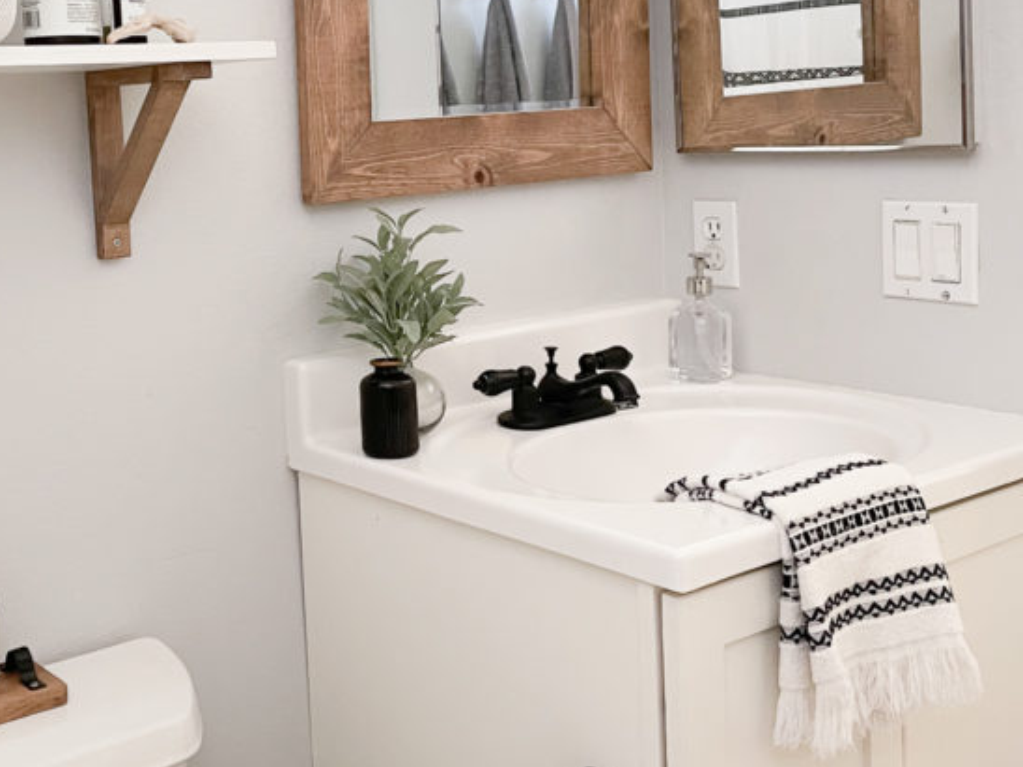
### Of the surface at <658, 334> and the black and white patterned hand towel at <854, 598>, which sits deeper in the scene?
the surface at <658, 334>

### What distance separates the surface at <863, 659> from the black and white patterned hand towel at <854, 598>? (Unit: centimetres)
approximately 5.6 cm

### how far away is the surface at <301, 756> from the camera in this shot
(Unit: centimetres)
approximately 232.0 cm

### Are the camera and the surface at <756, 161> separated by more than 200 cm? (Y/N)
Y

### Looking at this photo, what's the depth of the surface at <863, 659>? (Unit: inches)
approximately 74.1 in

